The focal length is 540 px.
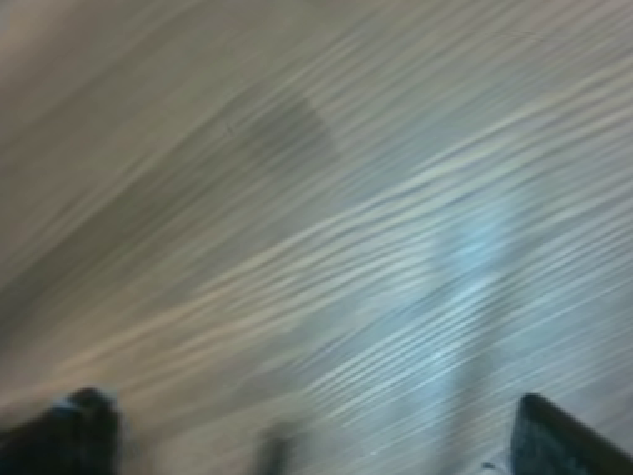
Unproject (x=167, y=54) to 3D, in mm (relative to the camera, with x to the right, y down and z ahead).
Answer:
(-120, -148, 434)

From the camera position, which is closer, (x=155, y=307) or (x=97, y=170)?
(x=155, y=307)

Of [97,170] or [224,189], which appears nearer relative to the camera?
[224,189]

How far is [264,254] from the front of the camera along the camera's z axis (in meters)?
0.37

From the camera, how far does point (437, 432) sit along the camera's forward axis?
0.30 m

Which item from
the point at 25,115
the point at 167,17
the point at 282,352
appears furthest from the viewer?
the point at 25,115

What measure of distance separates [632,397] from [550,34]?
0.702 ft

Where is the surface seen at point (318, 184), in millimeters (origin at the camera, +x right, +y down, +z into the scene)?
(2, -36, 362)

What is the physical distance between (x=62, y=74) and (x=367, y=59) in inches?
11.00

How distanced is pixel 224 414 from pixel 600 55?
32.0cm

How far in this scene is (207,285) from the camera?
37.8 cm

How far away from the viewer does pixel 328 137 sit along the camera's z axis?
1.202 feet

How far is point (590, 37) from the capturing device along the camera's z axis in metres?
0.32

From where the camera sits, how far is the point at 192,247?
388 mm

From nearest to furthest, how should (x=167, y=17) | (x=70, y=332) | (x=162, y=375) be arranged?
(x=162, y=375)
(x=70, y=332)
(x=167, y=17)

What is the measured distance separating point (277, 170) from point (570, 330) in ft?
0.68

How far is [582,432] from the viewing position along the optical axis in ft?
0.25

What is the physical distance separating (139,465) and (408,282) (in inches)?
8.62

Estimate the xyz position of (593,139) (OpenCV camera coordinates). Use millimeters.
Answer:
(159, -57, 306)

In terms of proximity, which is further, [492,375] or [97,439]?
[492,375]

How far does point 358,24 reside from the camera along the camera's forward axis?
376mm

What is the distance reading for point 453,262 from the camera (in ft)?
1.05

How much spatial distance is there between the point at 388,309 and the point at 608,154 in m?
0.15
